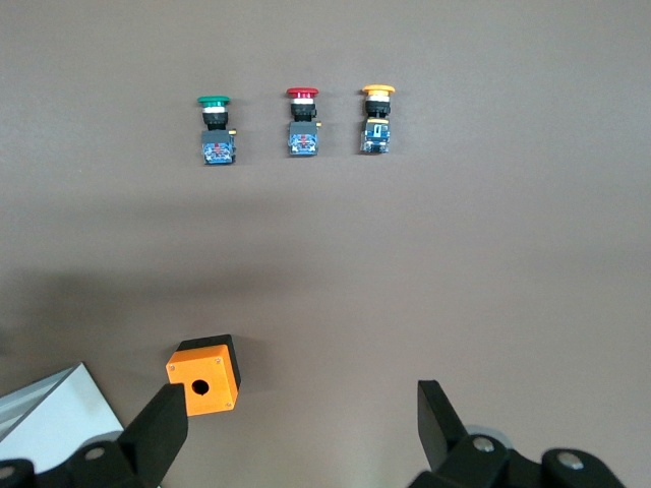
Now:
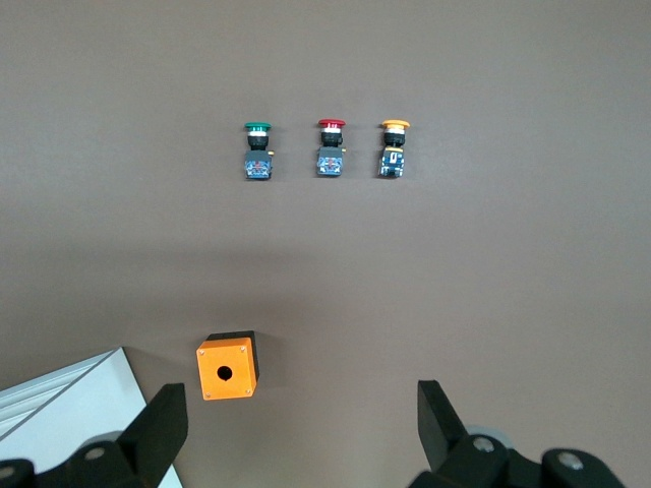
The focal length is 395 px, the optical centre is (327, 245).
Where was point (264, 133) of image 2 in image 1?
[223, 109]
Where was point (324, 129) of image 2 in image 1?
[294, 100]
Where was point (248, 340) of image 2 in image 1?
[224, 347]
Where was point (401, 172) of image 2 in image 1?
[387, 147]
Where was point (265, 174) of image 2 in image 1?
[228, 158]
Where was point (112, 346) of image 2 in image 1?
[71, 362]
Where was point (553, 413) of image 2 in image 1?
[558, 396]
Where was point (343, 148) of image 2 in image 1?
[317, 122]
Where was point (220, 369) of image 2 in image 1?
[194, 383]
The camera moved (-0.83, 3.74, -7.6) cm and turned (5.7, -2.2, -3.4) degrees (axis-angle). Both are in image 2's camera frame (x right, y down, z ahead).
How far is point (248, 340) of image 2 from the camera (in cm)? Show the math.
In image 1: (224, 347)
Lens distortion: small
Corrected for the turn = (224, 347) rotated by (-5.7, 2.2, 3.4) degrees = (230, 383)
Parallax in y = 383 - 340 = 43 px
Pixels from centre = 383 - 245 = 138 px
Depth = (focal length · move down - pixels from centre · move ahead) / parallax = (395 · 3.74 - 138 · (-7.6)) / 43 = (1477.3 - (-1048.8)) / 43 = 2526.1 / 43 = 58.7 cm
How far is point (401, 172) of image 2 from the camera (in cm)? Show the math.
In image 1: (387, 147)
Lens distortion: small
Corrected for the turn = (387, 147) rotated by (-5.7, 2.2, 3.4) degrees = (406, 191)
Parallax in y = 191 - 172 = 19 px
Pixels from centre = 191 - 245 = -54 px
Depth = (focal length · move down - pixels from centre · move ahead) / parallax = (395 · 3.74 - (-54) · (-7.6)) / 19 = (1477.3 - 410.4) / 19 = 1066.9 / 19 = 56.2 cm
